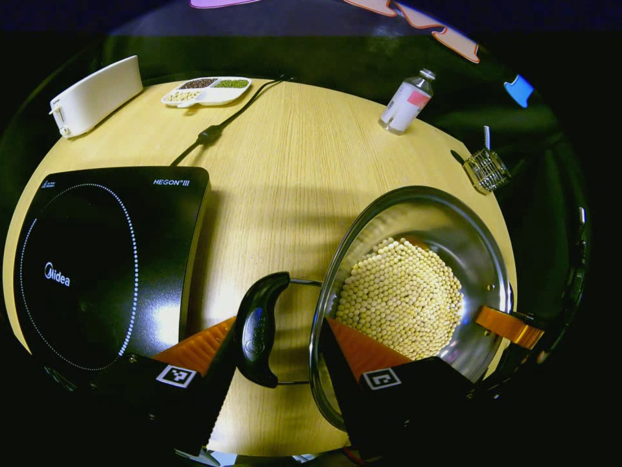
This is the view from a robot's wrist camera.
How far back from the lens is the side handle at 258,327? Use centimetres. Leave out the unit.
10.1

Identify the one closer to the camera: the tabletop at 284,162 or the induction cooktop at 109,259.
induction cooktop

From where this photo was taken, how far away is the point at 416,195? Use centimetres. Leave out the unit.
15.7

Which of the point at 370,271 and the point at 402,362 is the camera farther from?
point at 370,271

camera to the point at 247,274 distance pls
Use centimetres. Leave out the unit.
16.6

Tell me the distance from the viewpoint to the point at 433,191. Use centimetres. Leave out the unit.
16.3

